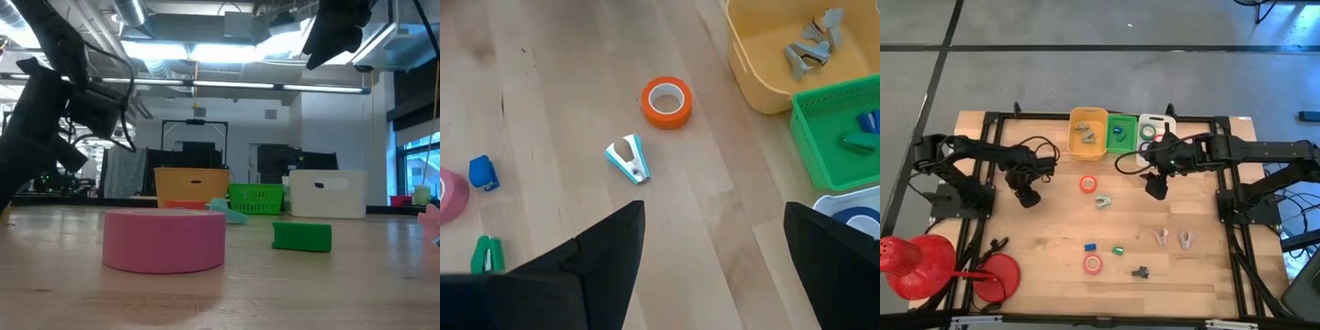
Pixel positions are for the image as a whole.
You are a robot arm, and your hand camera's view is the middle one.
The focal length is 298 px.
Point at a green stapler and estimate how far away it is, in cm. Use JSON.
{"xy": [486, 255], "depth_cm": 30.5}
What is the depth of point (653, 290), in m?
0.313
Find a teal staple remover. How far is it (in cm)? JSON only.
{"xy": [629, 158], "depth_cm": 35.7}
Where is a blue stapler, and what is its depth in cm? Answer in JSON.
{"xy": [481, 171], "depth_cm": 32.8}
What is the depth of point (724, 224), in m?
0.336
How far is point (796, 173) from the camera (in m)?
0.357
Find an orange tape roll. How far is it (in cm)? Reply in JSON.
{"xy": [666, 102], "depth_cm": 37.9}
